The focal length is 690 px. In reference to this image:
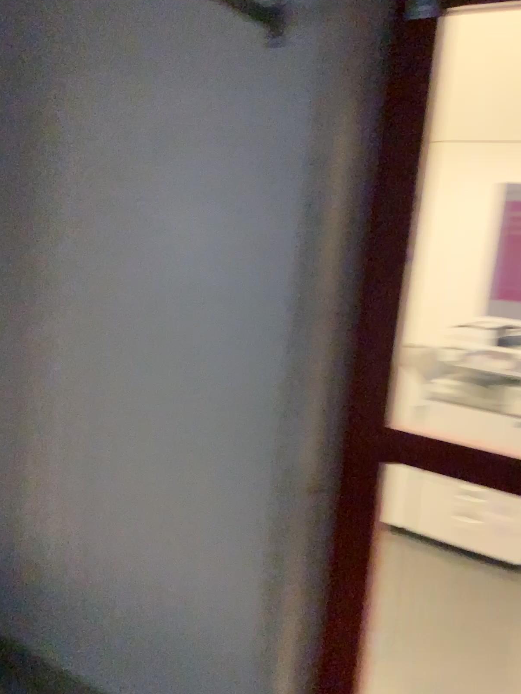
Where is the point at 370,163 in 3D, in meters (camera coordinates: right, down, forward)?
(0.26, -0.43, 1.64)

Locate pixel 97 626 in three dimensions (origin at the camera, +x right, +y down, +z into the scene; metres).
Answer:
(-0.50, 0.86, 2.11)

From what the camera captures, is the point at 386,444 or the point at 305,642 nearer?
the point at 386,444

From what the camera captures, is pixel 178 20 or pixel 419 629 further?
pixel 419 629

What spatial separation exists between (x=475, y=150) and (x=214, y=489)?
2978 mm

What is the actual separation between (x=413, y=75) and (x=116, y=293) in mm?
957

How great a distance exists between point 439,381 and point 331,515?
1992 millimetres

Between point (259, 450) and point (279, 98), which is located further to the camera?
point (259, 450)

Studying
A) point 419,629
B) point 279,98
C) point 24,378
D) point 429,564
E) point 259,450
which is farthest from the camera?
point 429,564

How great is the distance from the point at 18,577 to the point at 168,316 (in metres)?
1.10

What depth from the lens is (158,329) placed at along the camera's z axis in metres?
1.87

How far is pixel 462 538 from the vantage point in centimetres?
347

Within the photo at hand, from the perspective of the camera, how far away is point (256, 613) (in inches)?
69.8

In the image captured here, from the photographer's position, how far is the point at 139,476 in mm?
1961

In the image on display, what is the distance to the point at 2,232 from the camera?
7.10 ft

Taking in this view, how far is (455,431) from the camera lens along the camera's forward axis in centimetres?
341

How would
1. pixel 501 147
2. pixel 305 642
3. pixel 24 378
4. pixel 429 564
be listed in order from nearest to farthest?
pixel 305 642 → pixel 24 378 → pixel 429 564 → pixel 501 147

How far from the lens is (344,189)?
64.9 inches

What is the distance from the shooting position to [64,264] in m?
2.04

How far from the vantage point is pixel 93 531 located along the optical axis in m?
2.08

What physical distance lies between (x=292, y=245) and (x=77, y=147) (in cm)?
77

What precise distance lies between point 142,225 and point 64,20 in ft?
2.09

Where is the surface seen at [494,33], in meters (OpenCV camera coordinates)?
(1.32, -1.77, 3.91)
